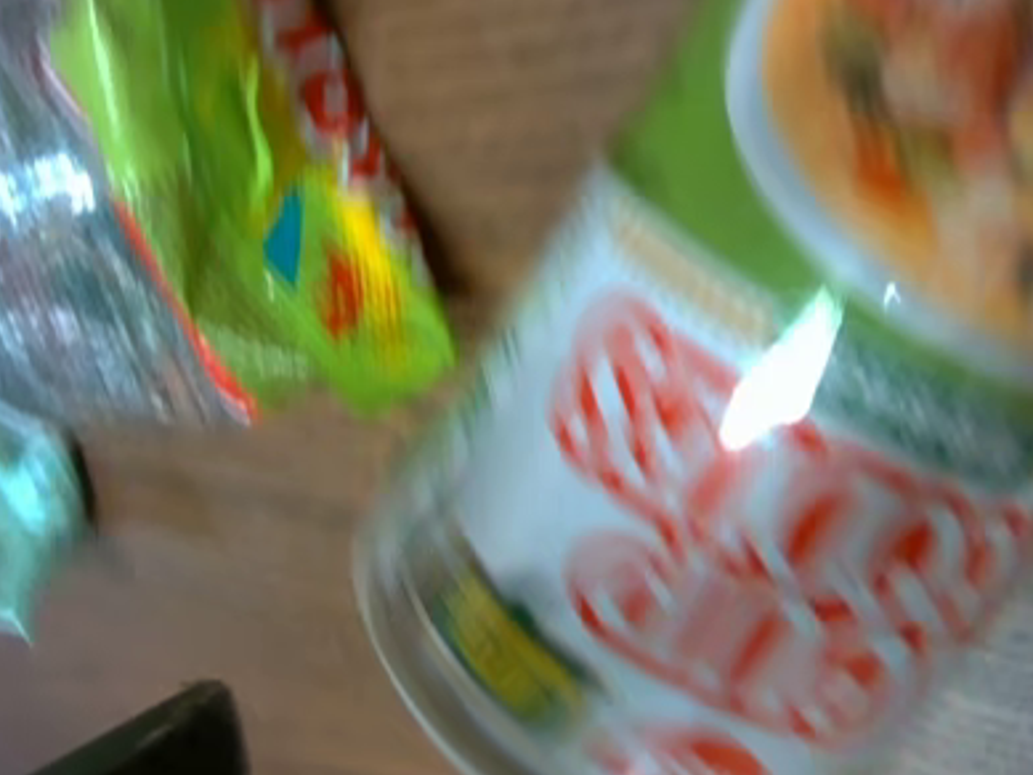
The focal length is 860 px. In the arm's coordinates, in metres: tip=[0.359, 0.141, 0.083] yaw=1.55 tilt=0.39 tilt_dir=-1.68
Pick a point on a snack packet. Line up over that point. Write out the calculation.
Snack packet: at (147, 115)
Where the gripper would land: (814, 429)
Offset right in the picture ≈ -0.115 m
Offset up in the picture ≈ 0.059 m
Picture right, in the arm's axes = (cos(yaw), sin(yaw)) = (cos(1.55), sin(1.55)) = (0.021, 1.000)
Picture up, in the arm's axes = (-sin(yaw), cos(yaw)) = (-1.000, 0.021)
Move = offset right × picture right + offset up × picture up = -0.115 × (0.021, 1.000) + 0.059 × (-1.000, 0.021) = (-0.061, -0.114) m
Goal = tip + move = (0.359, 0.141) + (-0.061, -0.114) = (0.298, 0.027) m
Distance to move = √((-0.061)² + (-0.114)²) = 0.129 m
Lined up already (within 0.02 m)? 0.129 ≥ 0.02, so no
